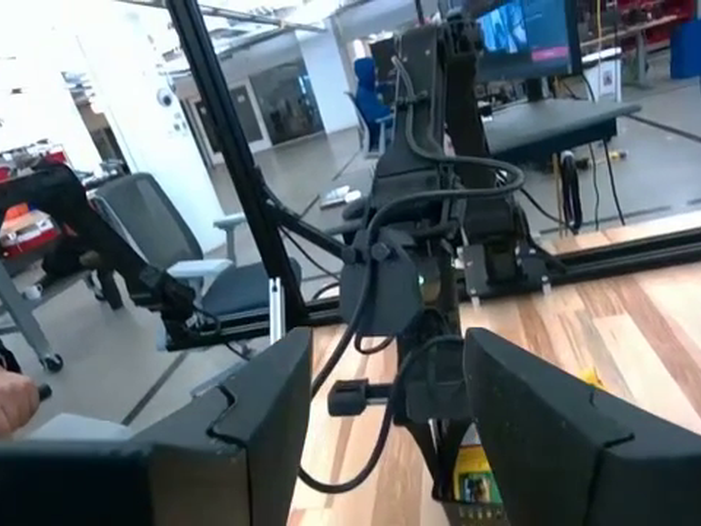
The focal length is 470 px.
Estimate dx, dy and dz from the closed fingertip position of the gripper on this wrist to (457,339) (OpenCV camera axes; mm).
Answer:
(71, 38, 247)

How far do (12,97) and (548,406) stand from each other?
5.958 meters

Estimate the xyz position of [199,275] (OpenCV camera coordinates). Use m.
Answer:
(-0.528, 0.044, 1.651)

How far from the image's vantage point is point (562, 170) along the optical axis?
155.8cm

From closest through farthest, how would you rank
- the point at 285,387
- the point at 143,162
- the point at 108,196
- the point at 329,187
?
the point at 285,387 < the point at 108,196 < the point at 143,162 < the point at 329,187

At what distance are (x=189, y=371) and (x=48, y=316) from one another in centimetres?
255.9

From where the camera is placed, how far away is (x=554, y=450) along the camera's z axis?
0.226ft

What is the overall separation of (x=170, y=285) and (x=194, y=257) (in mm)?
1300

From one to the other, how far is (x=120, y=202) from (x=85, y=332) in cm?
226.6

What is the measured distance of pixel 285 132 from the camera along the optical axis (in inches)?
224.11

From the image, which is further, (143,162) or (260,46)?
(260,46)

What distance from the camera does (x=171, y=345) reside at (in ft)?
2.988

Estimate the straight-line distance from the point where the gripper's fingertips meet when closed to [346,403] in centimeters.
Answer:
30.4

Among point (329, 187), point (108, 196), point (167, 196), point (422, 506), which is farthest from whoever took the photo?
point (329, 187)

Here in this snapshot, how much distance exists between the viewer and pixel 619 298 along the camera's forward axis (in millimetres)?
655

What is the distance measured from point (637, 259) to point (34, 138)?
564.8 centimetres

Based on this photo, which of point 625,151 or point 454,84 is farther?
point 625,151

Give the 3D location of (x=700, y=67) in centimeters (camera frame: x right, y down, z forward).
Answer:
(383.5, -213.9, 524.3)

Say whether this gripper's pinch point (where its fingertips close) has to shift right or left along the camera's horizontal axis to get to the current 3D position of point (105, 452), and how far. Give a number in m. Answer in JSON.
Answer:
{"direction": "left", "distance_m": 0.027}

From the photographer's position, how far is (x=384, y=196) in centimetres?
39.4

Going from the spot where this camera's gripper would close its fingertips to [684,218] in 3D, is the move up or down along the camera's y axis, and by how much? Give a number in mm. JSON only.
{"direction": "up", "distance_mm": 93}

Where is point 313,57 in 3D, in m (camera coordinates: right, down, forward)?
(-0.431, -2.350, 5.448)

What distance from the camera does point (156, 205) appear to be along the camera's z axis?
6.766 feet

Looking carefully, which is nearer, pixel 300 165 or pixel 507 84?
pixel 507 84

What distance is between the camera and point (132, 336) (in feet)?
10.801

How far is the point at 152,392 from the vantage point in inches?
98.13

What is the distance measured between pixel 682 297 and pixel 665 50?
642.9cm
